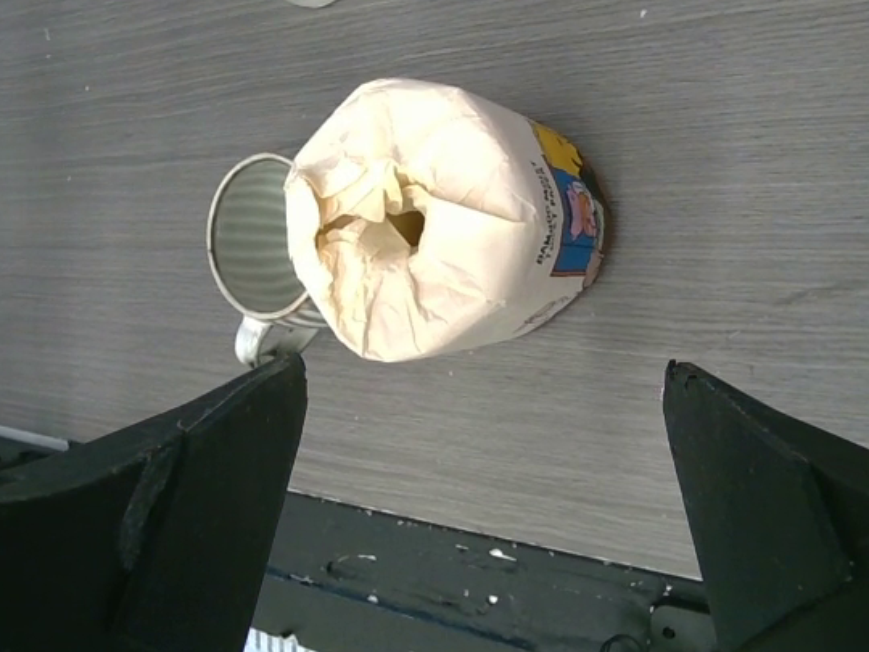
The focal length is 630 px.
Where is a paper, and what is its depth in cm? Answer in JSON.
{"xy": [506, 193], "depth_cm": 22.9}
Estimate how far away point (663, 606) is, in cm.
32.6
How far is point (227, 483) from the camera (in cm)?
10.6
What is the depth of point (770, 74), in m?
0.29
